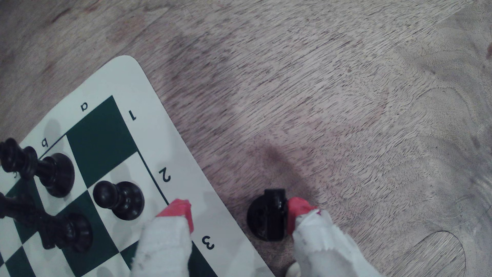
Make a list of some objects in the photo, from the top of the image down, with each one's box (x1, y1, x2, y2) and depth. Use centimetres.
green and white chessboard: [0, 56, 274, 277], 15.2 cm
black chess pawn: [0, 138, 75, 198], 13.2 cm
black chess pawn: [93, 181, 145, 220], 13.2 cm
black chess rook: [0, 193, 93, 253], 12.3 cm

